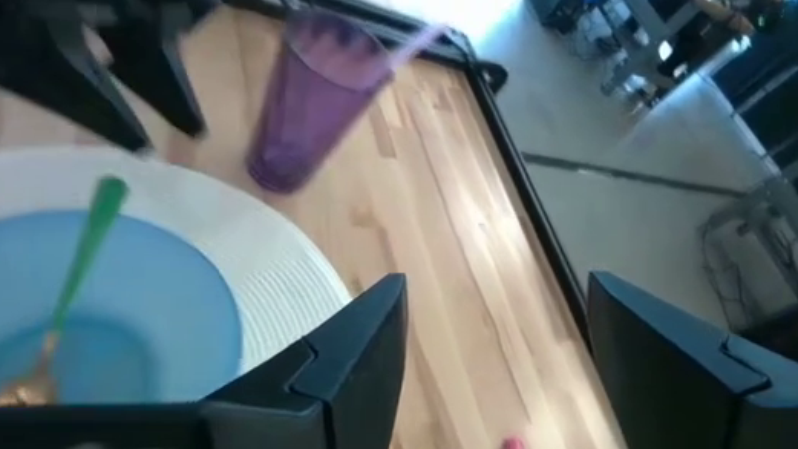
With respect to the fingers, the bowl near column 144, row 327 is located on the left.
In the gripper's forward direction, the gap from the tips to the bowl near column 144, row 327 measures 19.7 centimetres.
